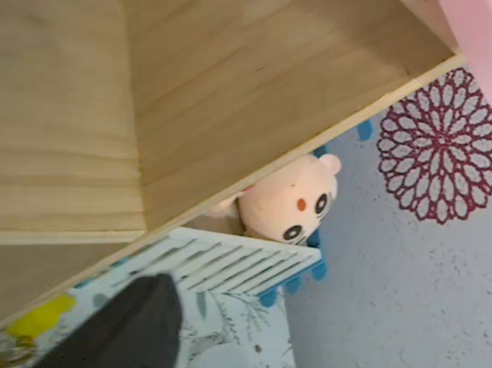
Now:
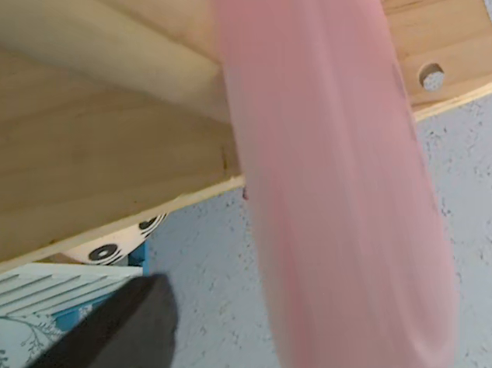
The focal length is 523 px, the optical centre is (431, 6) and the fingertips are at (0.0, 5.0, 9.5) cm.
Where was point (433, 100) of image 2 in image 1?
out of view
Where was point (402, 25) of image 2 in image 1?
out of view
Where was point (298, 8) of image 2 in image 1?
out of view
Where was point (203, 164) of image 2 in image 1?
[394, 76]
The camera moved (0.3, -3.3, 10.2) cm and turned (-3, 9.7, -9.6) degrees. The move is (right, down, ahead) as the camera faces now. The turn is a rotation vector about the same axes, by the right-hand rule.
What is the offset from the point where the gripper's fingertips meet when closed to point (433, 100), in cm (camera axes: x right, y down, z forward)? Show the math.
Same point in image 1: out of view, so can't triangulate
Depth ≈ 15.4 cm
Right of the camera ≈ 0.1 cm
Down from the camera ≈ 2.6 cm
From the fingertips = (right, down, depth) - fingertips = (0.1, 2.6, 15.4) - (0.0, 5.0, 9.5) = (0.1, -2.4, 5.9) cm
Between the fingers? no
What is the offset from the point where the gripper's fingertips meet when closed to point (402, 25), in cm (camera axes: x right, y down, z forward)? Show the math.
Same point in image 1: out of view, so can't triangulate
Depth ≈ 16.4 cm
Right of the camera = (x - centre x) * depth / focal length = (402 - 431) * 16.4 / 523 = -0.9 cm
Down from the camera = (y - centre y) * depth / focal length = (25 - 6) * 16.4 / 523 = 0.6 cm
From the fingertips = (right, down, depth) - fingertips = (-0.9, 0.6, 16.4) - (0.0, 5.0, 9.5) = (-0.9, -4.4, 6.9) cm
Between the fingers? no
